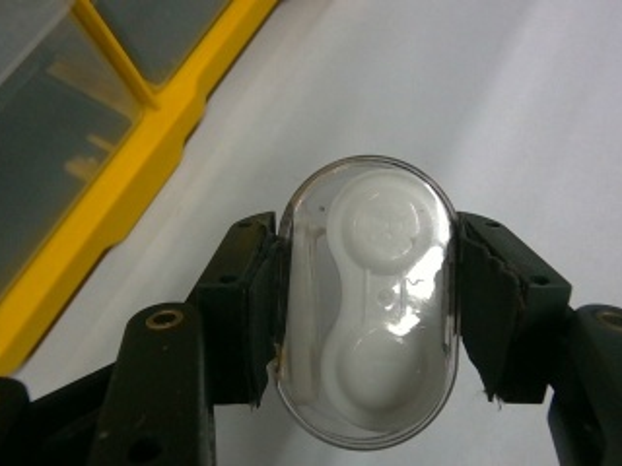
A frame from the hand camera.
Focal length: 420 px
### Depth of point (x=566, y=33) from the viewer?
22.0 cm

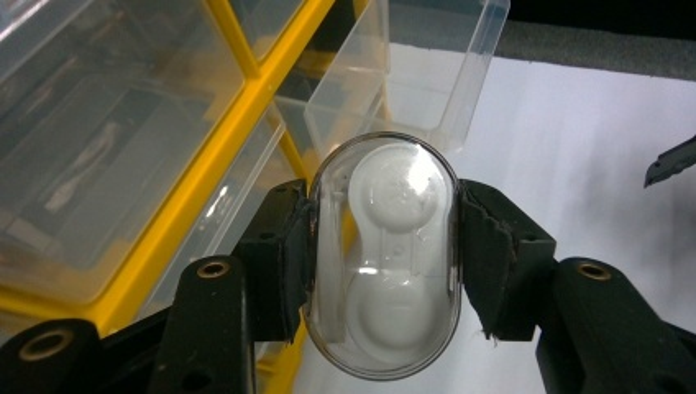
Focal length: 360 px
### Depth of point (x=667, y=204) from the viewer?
32.5 cm

